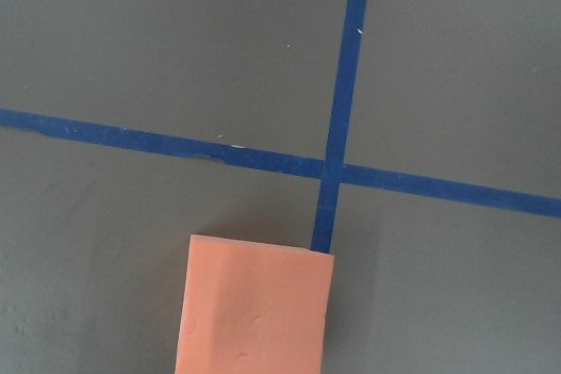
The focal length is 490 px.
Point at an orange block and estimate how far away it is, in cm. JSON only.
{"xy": [254, 305], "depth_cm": 19.3}
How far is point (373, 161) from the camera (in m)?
0.253
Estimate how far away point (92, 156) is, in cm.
24.6
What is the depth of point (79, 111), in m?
0.245
